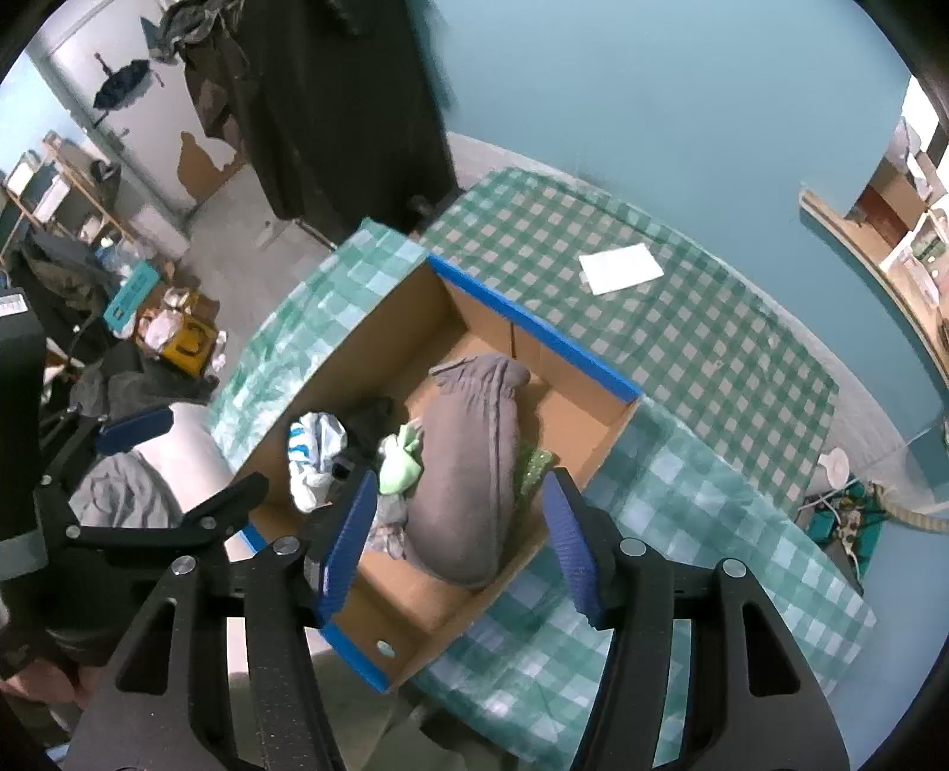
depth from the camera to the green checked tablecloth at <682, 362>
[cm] 68.0 centimeters.
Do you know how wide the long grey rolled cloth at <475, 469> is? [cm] 8.2 centimeters.
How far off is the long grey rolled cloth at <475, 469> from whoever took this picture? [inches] 11.8 inches.
